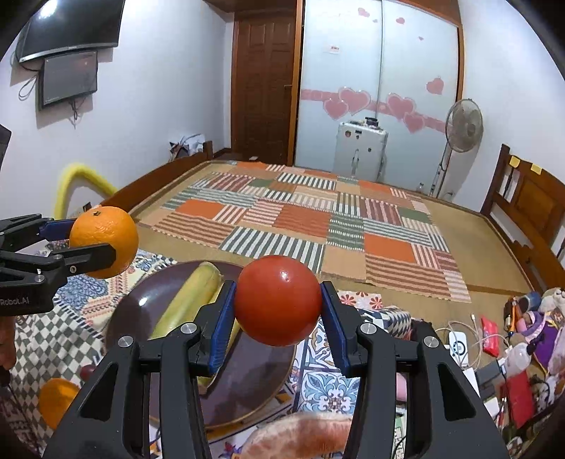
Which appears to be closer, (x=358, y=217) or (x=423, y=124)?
(x=358, y=217)

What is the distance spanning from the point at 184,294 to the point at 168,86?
1985 mm

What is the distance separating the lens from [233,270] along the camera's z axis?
24.9 centimetres

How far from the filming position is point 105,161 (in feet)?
3.47

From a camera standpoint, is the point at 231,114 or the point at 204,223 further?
the point at 231,114

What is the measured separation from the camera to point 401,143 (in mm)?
1600

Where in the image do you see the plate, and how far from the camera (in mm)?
[254,381], 151 mm

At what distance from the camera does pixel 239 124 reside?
98.91 inches

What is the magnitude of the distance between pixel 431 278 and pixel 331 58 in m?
1.86

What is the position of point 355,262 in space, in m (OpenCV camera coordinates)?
(0.222, 0.080, 0.581)

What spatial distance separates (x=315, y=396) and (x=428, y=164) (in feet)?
7.05

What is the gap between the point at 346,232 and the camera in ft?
2.31

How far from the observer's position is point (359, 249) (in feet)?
2.07

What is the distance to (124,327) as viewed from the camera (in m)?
0.17

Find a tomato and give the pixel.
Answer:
[277, 300]

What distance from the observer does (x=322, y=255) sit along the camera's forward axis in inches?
23.73

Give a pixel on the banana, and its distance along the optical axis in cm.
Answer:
(186, 300), 18.3 cm

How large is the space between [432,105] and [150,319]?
2.24 meters

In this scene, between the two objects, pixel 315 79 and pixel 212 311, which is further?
pixel 315 79

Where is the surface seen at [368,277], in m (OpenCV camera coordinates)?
(0.245, 0.114, 0.537)
